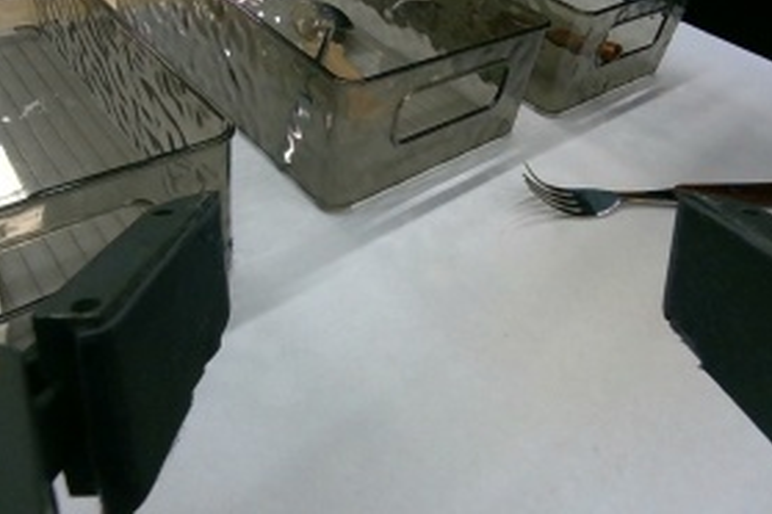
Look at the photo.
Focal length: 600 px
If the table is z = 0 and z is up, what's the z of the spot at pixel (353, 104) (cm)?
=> 7 cm.
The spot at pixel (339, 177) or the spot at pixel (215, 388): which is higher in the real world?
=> The spot at pixel (339, 177).
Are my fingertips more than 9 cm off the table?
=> Yep.
